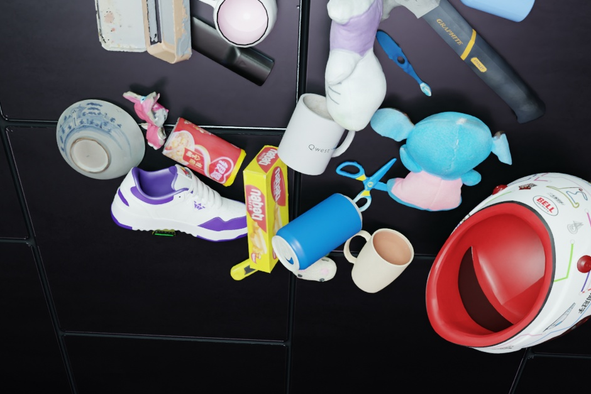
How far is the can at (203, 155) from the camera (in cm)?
93.8
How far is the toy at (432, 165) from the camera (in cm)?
91.7
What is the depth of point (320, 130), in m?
0.869
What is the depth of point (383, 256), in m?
1.002
